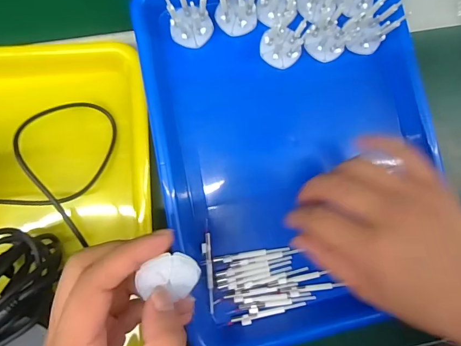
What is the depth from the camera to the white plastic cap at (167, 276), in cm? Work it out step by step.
Opposite edges: (135, 276), (200, 276)
Real span across the line of sight ≈ 4.1 cm
Span in pixels = 200 - 135 = 65 px
Focal length ≈ 360 px
Distance = focal length × real span / span in pixels = 360 × 4.1 / 65 = 22.7 cm
